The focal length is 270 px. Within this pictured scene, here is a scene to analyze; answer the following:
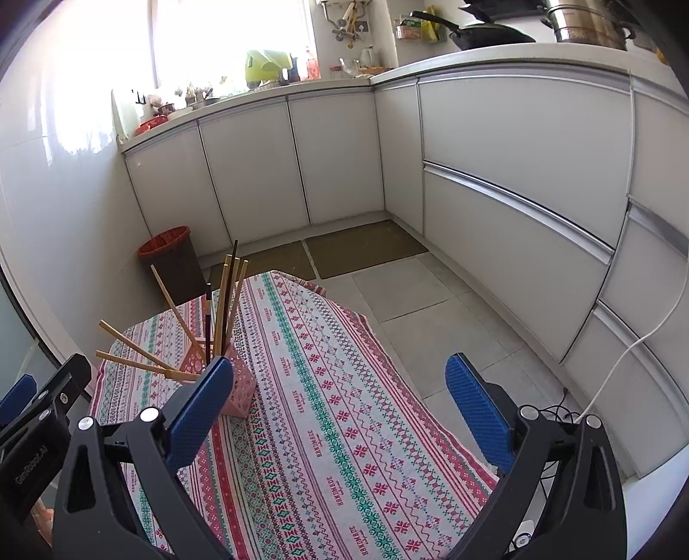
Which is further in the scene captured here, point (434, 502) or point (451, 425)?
point (451, 425)

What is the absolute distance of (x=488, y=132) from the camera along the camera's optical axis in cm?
50.2

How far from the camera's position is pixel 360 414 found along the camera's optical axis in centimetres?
31.9

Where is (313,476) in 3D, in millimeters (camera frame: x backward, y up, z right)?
(-254, -228, -31)

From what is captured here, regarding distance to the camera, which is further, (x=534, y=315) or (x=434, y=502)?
(x=534, y=315)

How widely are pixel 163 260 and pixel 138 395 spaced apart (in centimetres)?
66.6

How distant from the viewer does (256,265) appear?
1.200 metres

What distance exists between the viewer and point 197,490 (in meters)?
0.231

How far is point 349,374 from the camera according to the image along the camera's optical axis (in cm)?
37.4

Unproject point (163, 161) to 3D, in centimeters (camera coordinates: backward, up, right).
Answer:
(-88.5, 54.1, -77.5)

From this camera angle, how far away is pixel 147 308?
90.1 cm

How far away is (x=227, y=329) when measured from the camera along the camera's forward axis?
306 millimetres

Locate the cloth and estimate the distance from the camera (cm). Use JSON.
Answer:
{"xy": [345, 409], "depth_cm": 32.8}

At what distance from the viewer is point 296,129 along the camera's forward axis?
3.281 feet

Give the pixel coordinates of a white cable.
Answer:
(620,358)

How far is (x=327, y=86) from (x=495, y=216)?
0.880 meters

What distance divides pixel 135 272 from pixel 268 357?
2.814 feet

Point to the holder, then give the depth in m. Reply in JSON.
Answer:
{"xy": [241, 386], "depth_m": 0.332}

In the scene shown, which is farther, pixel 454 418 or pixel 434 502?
pixel 454 418

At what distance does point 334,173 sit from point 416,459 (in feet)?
3.828
